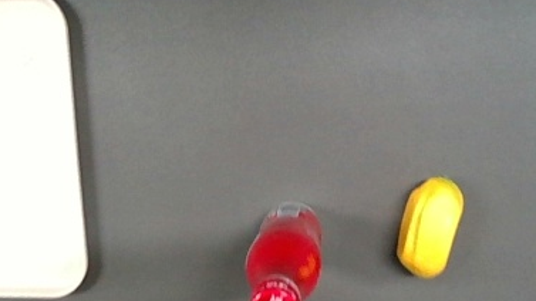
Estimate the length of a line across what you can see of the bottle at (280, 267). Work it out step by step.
Actual span ≈ 4.9 cm
Edges: (246, 267), (320, 267)
Span in pixels = 320 - 246 = 74 px
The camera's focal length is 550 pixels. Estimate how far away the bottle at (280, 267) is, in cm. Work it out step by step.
Distance from the camera = focal length × actual span / span in pixels = 550 × 4.9 / 74 = 36.4 cm
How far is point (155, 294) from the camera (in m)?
0.497
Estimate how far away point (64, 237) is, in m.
0.487
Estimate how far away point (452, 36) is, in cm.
44.5
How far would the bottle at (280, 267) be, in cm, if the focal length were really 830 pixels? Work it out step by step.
Distance from the camera = focal length × actual span / span in pixels = 830 × 4.9 / 74 = 55.0 cm
